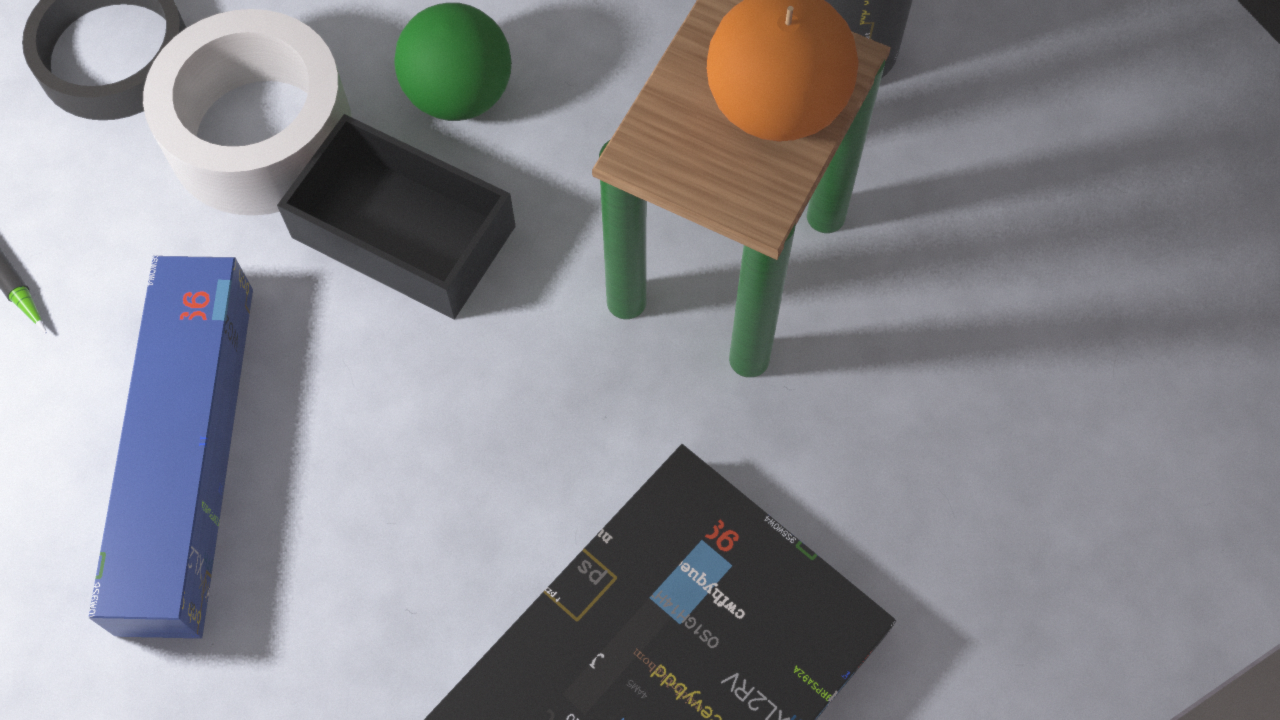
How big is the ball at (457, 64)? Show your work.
Actual size ≈ 6.5 cm
Endpoints: (405, 26), (499, 96)
Apparent size = √((499 − 405)² + (96 − 26)²) = 117 px
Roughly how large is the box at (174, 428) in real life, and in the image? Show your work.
Actual size ≈ 20.1 cm
Endpoints: (144, 636), (199, 256)
Apparent size = √((199 − 144)² + (636 − 256)²) = 384 px
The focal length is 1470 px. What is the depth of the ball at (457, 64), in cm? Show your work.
Distance from the camera = focal length × actual size ÷ apparent size = 1470 × 6.5 ÷ 117 = 81.7 cm
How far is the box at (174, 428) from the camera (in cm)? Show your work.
Distance from the camera = focal length × actual size ÷ apparent size = 1470 × 20.1 ÷ 384 = 76.9 cm
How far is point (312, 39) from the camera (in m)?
0.833
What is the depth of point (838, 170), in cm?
77.4
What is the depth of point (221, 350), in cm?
76.5
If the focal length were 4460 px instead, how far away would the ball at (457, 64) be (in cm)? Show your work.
Distance from the camera = focal length × actual size ÷ apparent size = 4460 × 6.5 ÷ 117 = 247.8 cm
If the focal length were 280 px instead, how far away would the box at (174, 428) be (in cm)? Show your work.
Distance from the camera = focal length × actual size ÷ apparent size = 280 × 20.1 ÷ 384 = 14.7 cm
